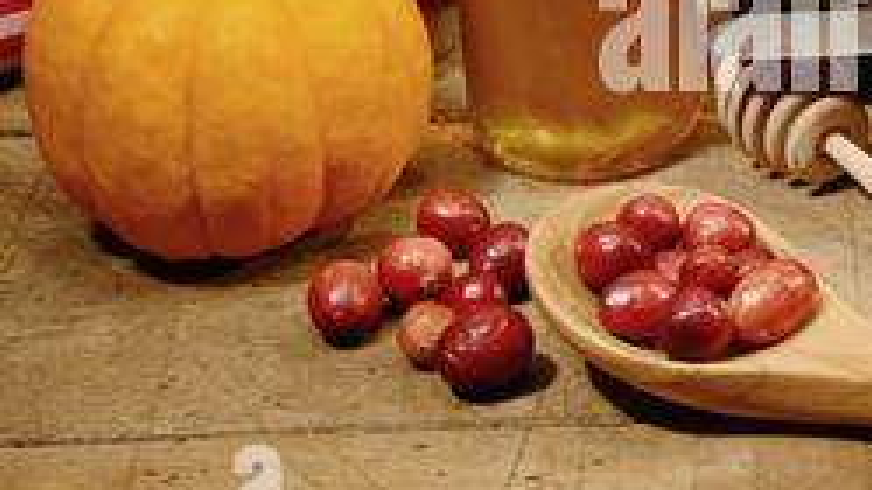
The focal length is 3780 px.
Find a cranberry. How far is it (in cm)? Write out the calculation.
Position in the image: (488, 351)
Edges: (443, 372), (530, 323)
Apparent size = √((530 − 443)² + (372 − 323)²) = 100 px
True size ≈ 2.0 cm
Depth = focal length × true size / apparent size = 3780 × 2.0 / 100 = 75.6 cm
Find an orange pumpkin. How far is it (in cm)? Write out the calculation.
Position in the image: (225, 71)
Edges: (36, 8), (421, 134)
Apparent size = √((421 − 36)² + (134 − 8)²) = 405 px
True size ≈ 8.4 cm
Depth = focal length × true size / apparent size = 3780 × 8.4 / 405 = 78.4 cm
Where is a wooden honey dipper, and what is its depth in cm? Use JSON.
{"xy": [842, 152], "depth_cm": 81.1}
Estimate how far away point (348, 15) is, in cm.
78.8
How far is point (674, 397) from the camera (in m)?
0.75
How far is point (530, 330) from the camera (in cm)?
76.1
